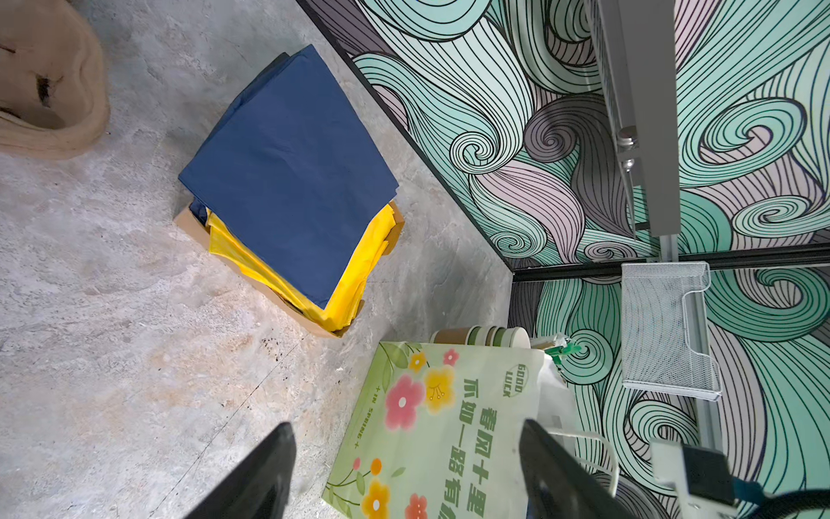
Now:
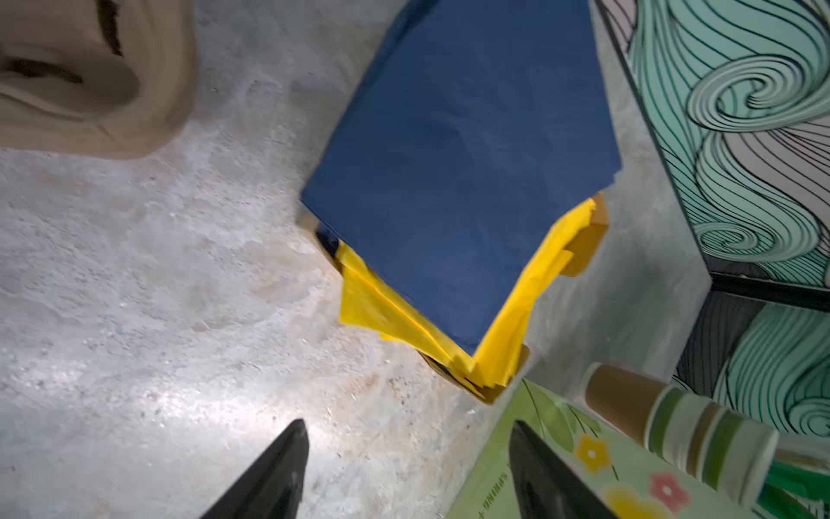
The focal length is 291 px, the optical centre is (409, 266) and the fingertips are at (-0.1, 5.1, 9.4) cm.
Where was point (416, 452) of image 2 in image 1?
[295, 404]
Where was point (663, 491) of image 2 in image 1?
[448, 358]
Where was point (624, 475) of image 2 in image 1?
[433, 363]
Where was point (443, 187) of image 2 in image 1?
[279, 190]
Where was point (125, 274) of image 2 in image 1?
[27, 249]
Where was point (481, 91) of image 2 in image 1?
[295, 138]
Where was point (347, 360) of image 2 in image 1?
[223, 323]
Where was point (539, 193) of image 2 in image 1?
[350, 200]
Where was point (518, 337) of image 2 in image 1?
[358, 296]
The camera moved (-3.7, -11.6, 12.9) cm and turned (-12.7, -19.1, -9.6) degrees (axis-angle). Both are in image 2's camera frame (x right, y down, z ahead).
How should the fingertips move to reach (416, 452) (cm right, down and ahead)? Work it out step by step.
In image 1: (295, 404)
Lens distortion: small
With the camera's turn undone = (295, 404) rotated by (12.7, 19.1, 9.6) degrees = (388, 314)
Disparity in y = 314 - 452 = -138 px
Pixels from centre = 314 - 266 = 48 px
Depth = (focal length * move down - pixels from centre * move ahead) / disparity = (291 * (-11.6) - 48 * 12.9) / (-138) = (-3375.6 - 619.2) / (-138) = -3994.8 / (-138) = 28.9 cm
Right of the camera: about 0.8 cm
Down from the camera: about 17.2 cm
Offset = (right, down, depth) - fingertips = (0.8, 17.2, 28.9) - (-0.1, 5.1, 9.4) = (0.9, 12.1, 19.5) cm
Would closing now pinch that exact spot? no
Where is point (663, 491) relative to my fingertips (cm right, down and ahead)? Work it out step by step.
In image 1: (448, 358)
Lens distortion: small
With the camera's turn undone = (448, 358) rotated by (12.7, 19.1, 9.6) degrees = (539, 310)
Disparity in y = 310 - 491 = -181 px
Pixels from centre = 310 - 266 = 44 px
Depth = (focal length * move down - pixels from centre * move ahead) / disparity = (291 * (-11.6) - 44 * 12.9) / (-181) = (-3375.6 - 567.6) / (-181) = -3943.2 / (-181) = 21.8 cm
Right of the camera: about 19.2 cm
Down from the camera: about 15.8 cm
Offset = (right, down, depth) - fingertips = (19.2, 15.8, 21.8) - (-0.1, 5.1, 9.4) = (19.3, 10.7, 12.4) cm
Would closing now pinch that exact spot? no
